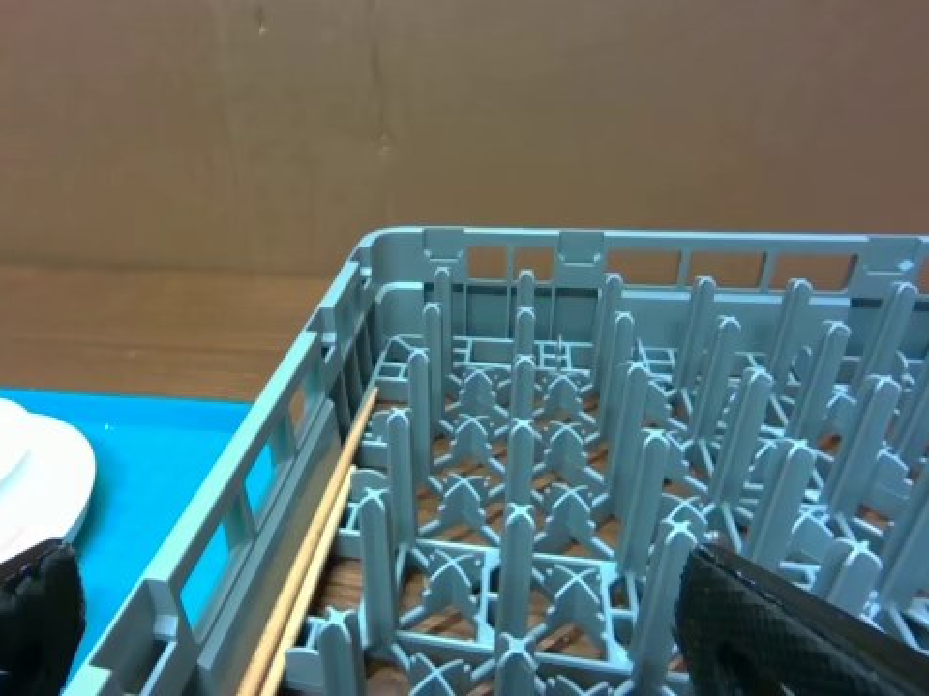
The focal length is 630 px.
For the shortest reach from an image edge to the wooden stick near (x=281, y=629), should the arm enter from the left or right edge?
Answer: Left
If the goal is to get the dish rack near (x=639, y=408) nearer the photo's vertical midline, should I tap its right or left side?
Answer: Right
